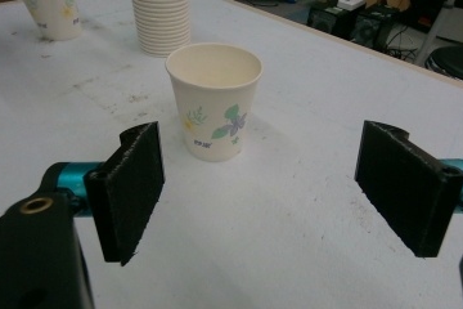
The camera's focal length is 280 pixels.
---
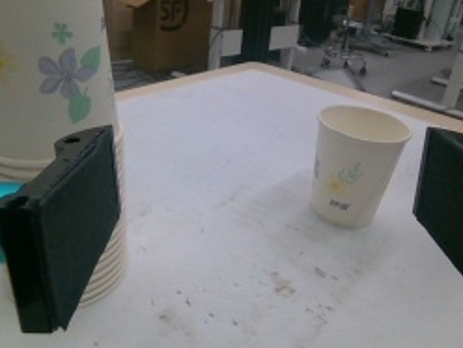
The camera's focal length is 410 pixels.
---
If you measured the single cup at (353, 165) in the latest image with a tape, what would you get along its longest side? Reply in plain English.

Around 9.8 cm, longest side.

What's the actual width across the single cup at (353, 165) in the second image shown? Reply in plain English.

Just about 6.1 cm.

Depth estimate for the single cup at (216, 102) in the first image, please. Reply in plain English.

It's roughly 19.9 cm from the lens.

